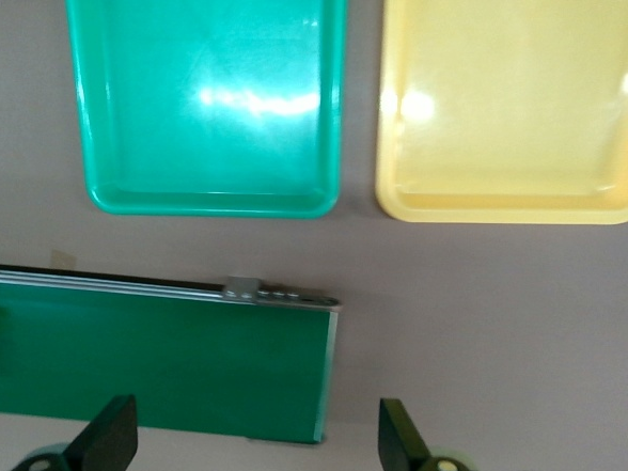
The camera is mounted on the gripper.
### If the photo were rotated 360 degrees, which side would the green tray at x=208, y=100 end up on, right or left?
Left

### Which thirds line would the green tray at x=208, y=100 have to cross the centre of the frame to reach: left or right?
Right

